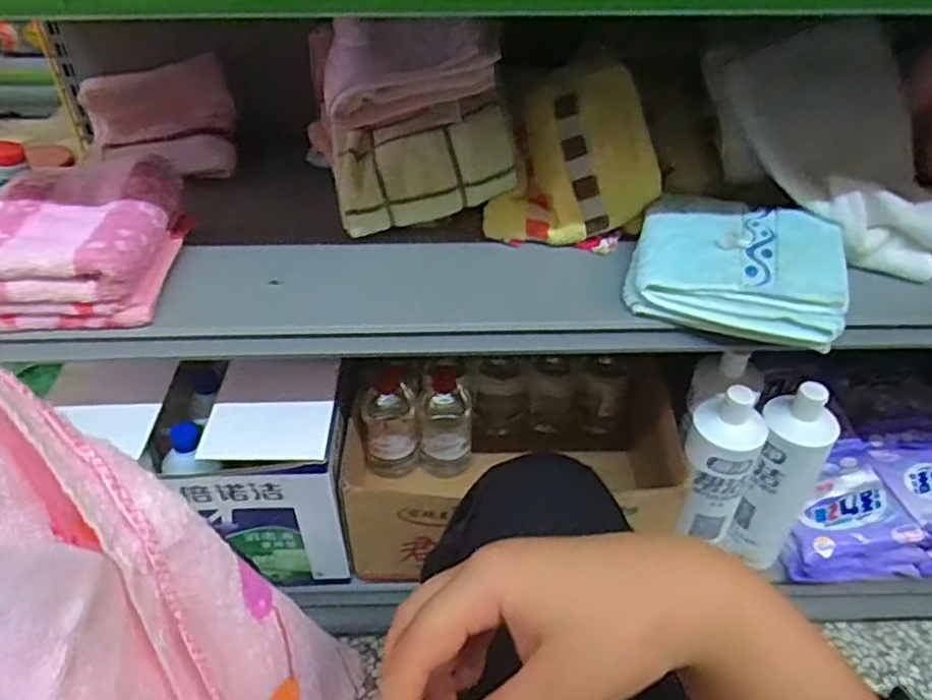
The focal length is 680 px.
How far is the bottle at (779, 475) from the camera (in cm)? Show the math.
Endpoints: (819, 382), (738, 556)
Actual size: about 21.5 cm
Size in pixels = sqrt((819 - 738)^2 + (556 - 382)^2) = 192 px
Depth = focal length * actual size / size in pixels = 680 * 21.5 / 192 = 76.1 cm
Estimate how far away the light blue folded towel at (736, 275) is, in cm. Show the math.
Endpoints: (632, 253), (849, 293)
Actual size: about 20.3 cm
Size in pixels = sqrt((849 - 632)^2 + (293 - 253)^2) = 221 px
Depth = focal length * actual size / size in pixels = 680 * 20.3 / 221 = 62.5 cm
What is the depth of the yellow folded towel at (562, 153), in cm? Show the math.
Endpoints: (572, 66), (572, 244)
Actual size: about 17.5 cm
Size in pixels = 244 - 66 = 178 px
Depth = focal length * actual size / size in pixels = 680 * 17.5 / 178 = 66.9 cm
